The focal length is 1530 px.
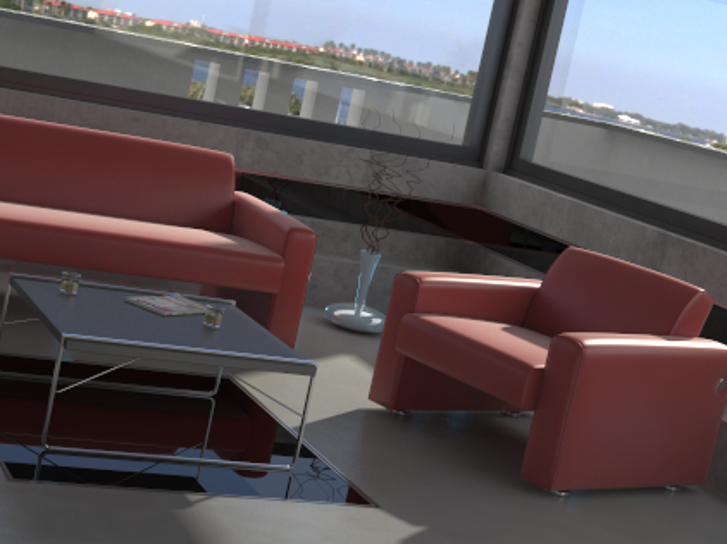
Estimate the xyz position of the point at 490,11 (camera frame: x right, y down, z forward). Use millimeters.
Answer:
(809, -1680, 9864)

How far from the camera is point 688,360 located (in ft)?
21.8

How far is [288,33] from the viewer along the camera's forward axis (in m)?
9.32

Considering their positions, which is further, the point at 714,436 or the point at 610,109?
the point at 610,109

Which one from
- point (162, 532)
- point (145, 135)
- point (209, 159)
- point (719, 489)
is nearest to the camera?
point (162, 532)

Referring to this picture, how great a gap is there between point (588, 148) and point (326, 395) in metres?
2.91

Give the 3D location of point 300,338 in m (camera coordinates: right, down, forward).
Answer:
(-0.35, 0.36, 8.33)

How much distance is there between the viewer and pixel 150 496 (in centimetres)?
526

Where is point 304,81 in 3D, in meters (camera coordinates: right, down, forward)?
(-0.37, -1.18, 9.44)

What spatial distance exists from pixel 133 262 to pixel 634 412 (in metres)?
2.43

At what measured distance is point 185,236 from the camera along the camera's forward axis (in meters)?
7.56

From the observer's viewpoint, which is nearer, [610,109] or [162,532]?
[162,532]

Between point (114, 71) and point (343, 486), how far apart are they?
3.88m

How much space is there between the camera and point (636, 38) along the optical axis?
9.02 metres

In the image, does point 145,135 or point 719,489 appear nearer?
point 719,489

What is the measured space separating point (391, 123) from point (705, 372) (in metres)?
3.55

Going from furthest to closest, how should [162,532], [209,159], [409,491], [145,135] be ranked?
[145,135] → [209,159] → [409,491] → [162,532]

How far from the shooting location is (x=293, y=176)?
939 cm

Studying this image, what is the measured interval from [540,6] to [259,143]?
2.07 m

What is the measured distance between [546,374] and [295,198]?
341 centimetres

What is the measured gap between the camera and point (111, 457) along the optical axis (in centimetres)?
559

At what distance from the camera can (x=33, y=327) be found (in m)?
7.23

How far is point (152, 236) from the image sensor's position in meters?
7.36
